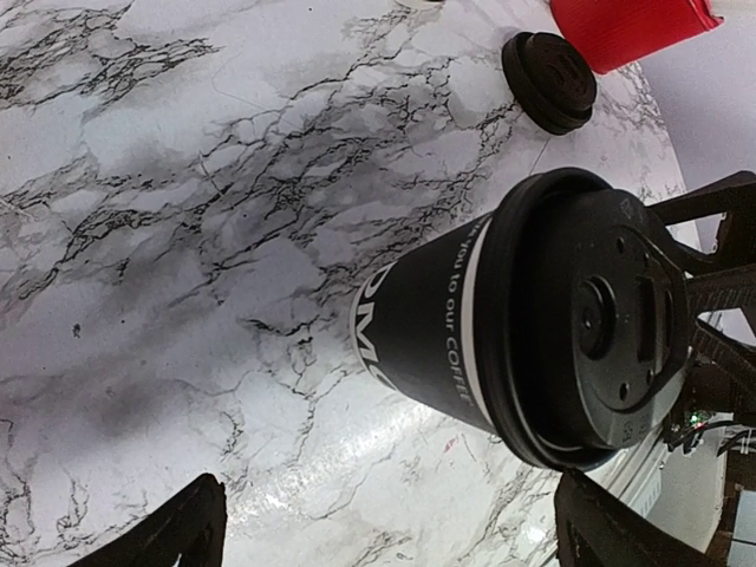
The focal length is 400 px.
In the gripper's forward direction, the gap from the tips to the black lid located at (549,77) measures 0.22 m.
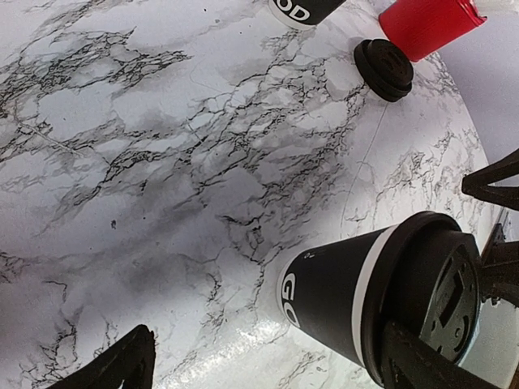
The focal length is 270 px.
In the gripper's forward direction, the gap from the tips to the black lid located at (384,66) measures 0.25 m.
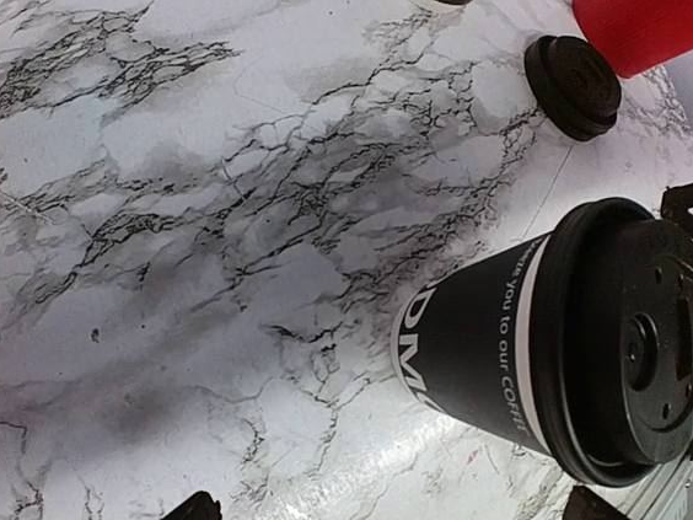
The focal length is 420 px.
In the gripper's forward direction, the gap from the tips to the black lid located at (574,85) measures 0.22 m.
